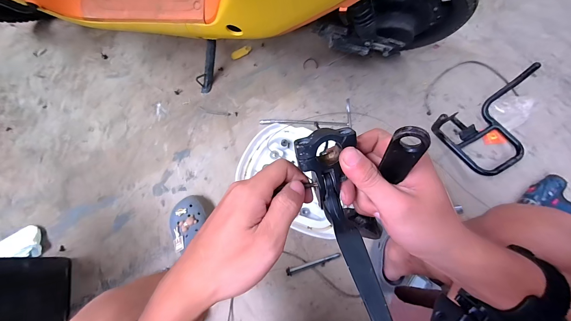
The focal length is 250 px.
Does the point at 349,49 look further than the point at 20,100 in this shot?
No

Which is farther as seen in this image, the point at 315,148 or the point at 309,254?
the point at 309,254

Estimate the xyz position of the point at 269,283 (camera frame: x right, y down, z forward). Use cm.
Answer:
(-4.2, 32.1, 66.3)

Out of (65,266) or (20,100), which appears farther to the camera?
(20,100)

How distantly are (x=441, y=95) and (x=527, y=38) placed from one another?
0.413 meters

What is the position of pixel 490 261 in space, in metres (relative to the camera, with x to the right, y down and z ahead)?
(0.156, 0.077, 0.195)

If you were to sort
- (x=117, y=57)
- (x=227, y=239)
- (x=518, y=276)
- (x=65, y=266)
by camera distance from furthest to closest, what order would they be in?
(x=117, y=57) > (x=65, y=266) > (x=518, y=276) > (x=227, y=239)

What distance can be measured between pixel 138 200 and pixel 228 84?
44.7 cm

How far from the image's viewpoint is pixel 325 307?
0.646 meters

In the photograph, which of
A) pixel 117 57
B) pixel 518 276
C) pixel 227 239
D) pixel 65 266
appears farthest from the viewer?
pixel 117 57

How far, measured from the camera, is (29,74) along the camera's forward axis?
2.786 ft

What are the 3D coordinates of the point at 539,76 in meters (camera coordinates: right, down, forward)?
(0.835, -0.275, 0.839)

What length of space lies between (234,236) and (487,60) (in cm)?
106.0

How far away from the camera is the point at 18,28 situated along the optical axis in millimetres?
907

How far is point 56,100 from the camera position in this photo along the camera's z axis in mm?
821

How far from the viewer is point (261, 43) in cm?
87.4

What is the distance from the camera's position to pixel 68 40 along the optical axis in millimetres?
882

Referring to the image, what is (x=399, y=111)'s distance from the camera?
81.2cm

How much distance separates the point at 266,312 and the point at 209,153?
1.502ft

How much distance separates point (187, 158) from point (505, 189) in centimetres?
94.4

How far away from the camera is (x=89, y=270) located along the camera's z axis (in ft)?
2.158

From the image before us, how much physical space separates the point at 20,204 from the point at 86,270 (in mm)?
271

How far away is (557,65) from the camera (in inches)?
33.68
